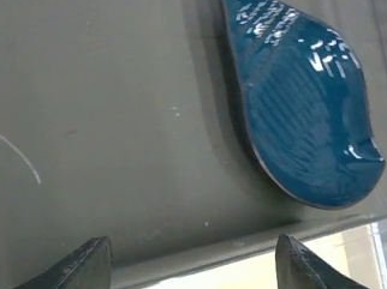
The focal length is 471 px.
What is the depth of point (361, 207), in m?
0.444
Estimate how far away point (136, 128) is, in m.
0.329
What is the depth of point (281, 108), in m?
0.394
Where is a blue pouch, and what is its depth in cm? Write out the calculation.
Pixel: (303, 92)
Opposite edges: (278, 0), (330, 207)
Apparent size = sqrt((330 - 278)^2 + (207 - 0)^2) = 213 px
True size ≈ 17.4 cm
Depth = focal length * true size / apparent size = 471 * 17.4 / 213 = 38.5 cm
